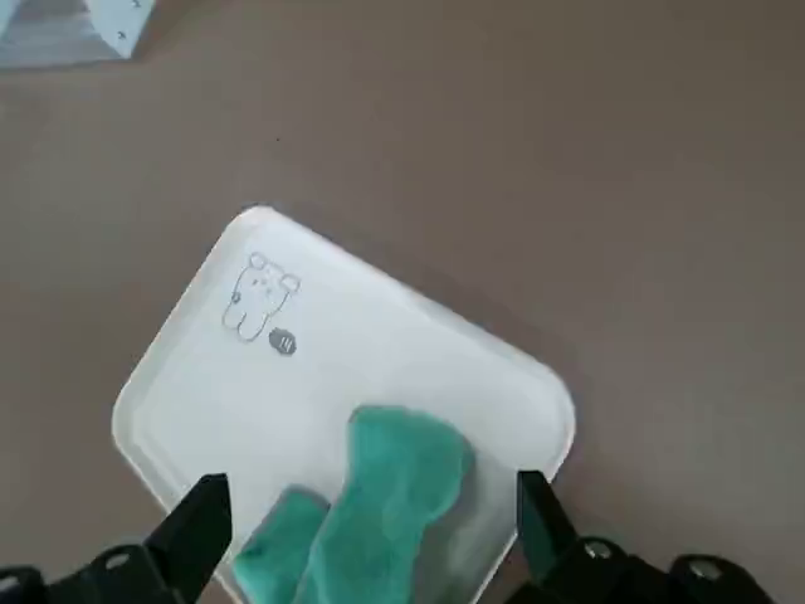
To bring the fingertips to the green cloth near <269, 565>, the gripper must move 6.9cm left, 10.8cm down and 10.8cm forward.
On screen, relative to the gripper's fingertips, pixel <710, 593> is lower.
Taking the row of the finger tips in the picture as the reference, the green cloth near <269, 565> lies below it.
